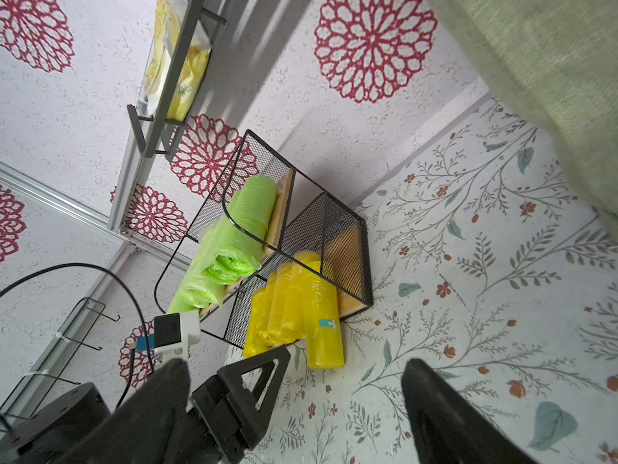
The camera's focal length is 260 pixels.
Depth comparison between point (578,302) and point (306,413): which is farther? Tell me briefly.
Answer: When point (578,302) and point (306,413) are compared by camera distance, the farther is point (306,413).
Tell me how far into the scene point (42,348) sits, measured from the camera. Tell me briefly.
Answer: Point (42,348) lies at roughly 543 millimetres from the camera.
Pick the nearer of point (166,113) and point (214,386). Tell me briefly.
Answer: Of point (166,113) and point (214,386), the camera is closer to point (214,386).
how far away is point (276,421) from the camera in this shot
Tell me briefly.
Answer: Relative to the camera, point (276,421) sits at a depth of 423 millimetres.
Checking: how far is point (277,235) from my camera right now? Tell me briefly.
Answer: Relative to the camera, point (277,235) sits at a depth of 330 millimetres.
